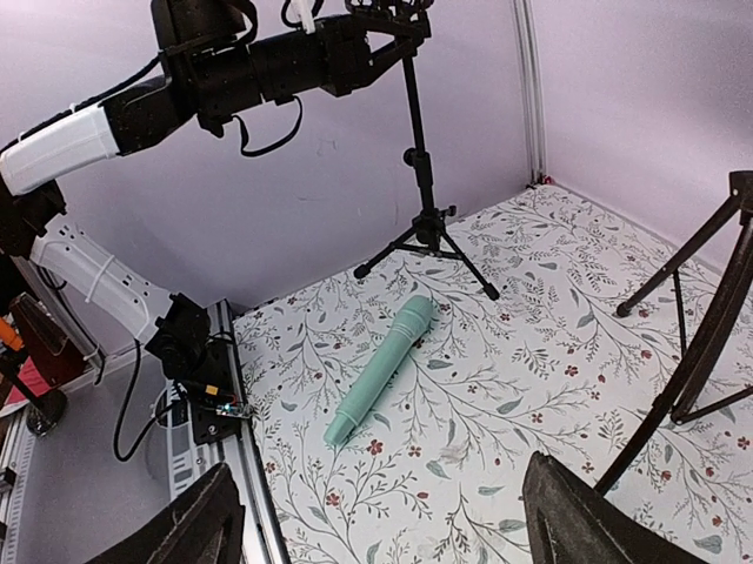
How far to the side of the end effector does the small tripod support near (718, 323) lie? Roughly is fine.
right: 23 centimeters

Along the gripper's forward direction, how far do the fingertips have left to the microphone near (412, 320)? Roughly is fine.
39 centimeters

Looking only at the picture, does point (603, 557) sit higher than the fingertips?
no

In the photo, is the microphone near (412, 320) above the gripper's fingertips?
yes

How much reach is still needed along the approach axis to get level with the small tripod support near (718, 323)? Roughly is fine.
11 centimeters

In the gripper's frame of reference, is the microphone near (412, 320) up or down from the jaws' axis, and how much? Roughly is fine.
down: 18 centimeters

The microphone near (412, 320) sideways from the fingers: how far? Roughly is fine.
right: 5 centimeters

